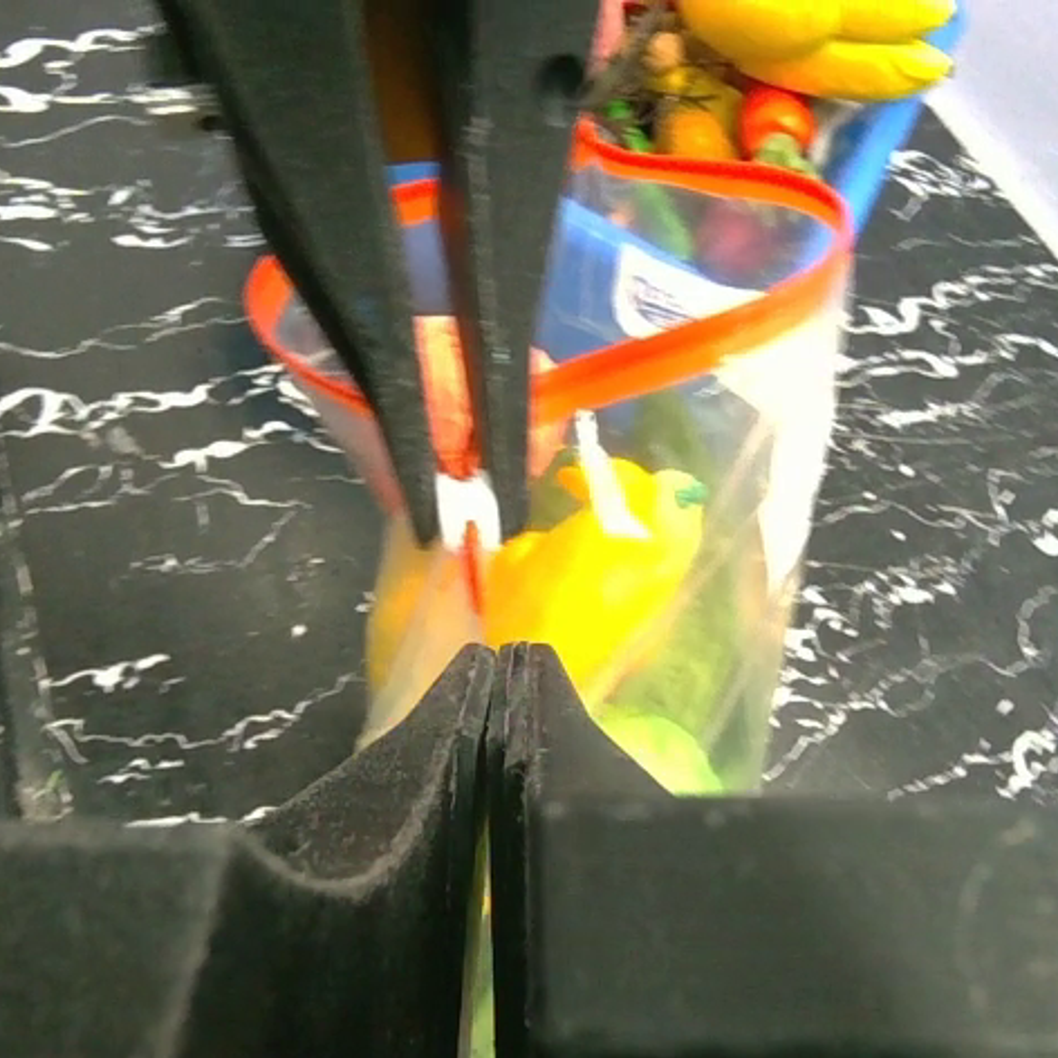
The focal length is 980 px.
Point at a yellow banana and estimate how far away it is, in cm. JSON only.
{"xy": [848, 72], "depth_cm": 49.4}
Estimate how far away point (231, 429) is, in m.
0.444
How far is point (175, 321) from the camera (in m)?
0.468
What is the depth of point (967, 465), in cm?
56.0
